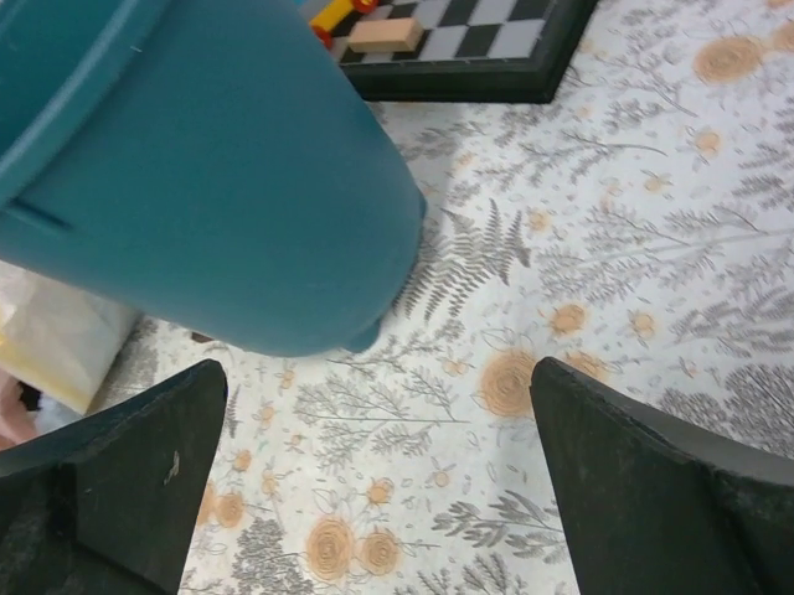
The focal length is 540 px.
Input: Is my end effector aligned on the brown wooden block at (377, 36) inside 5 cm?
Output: No
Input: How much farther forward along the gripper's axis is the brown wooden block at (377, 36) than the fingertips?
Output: 42.8 cm
